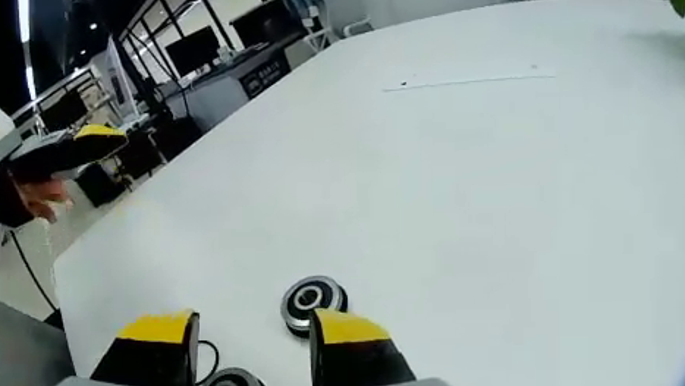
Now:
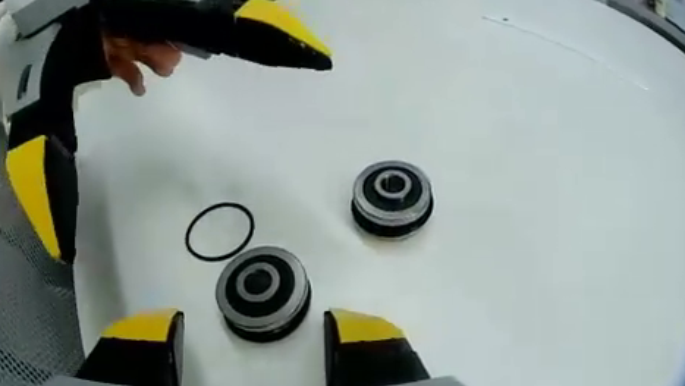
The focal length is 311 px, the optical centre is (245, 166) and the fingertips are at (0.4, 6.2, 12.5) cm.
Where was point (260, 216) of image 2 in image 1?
[221, 346]
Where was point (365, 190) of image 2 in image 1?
[289, 308]
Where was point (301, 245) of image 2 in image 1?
[251, 361]
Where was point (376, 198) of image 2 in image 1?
[298, 312]
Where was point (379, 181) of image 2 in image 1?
[297, 299]
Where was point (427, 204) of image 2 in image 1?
[341, 302]
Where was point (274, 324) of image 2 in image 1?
out of view
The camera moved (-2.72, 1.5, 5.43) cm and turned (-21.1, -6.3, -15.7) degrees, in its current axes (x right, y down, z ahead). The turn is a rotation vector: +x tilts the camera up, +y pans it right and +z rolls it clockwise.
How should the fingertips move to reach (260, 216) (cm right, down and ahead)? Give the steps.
Same point in image 1: (221, 346)
Lens distortion: too large to triangulate
Estimated depth: about 18.1 cm
Right of the camera = (x - centre x) * depth / focal length = (260 - 245) * 18.1 / 311 = 0.9 cm
Down from the camera = (y - centre y) * depth / focal length = (216 - 166) * 18.1 / 311 = 2.9 cm
From the fingertips = (right, down, depth) - fingertips = (0.9, 2.9, 18.1) - (0.4, 6.2, 12.5) = (0.5, -3.3, 5.6) cm
If I closed now, would that point be between the fingertips? no
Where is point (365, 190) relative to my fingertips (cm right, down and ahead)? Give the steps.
Same point in image 1: (289, 308)
Lens distortion: too large to triangulate
Estimated depth: about 14.9 cm
Right of the camera: about 6.1 cm
Down from the camera: about 1.2 cm
From the fingertips = (right, down, depth) - fingertips = (6.1, 1.2, 14.9) - (0.4, 6.2, 12.5) = (5.7, -5.0, 2.4) cm
If I closed now, would that point be between the fingertips? no
